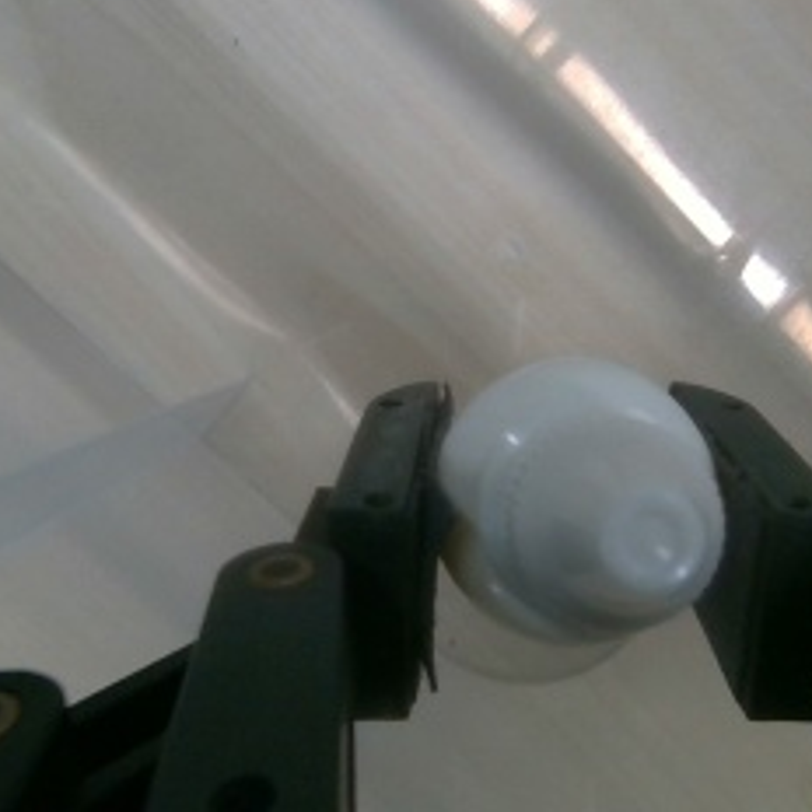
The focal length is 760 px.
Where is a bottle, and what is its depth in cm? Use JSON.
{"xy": [579, 474], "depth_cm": 7.4}
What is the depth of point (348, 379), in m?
0.153
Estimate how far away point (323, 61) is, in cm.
14.2
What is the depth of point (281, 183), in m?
0.146
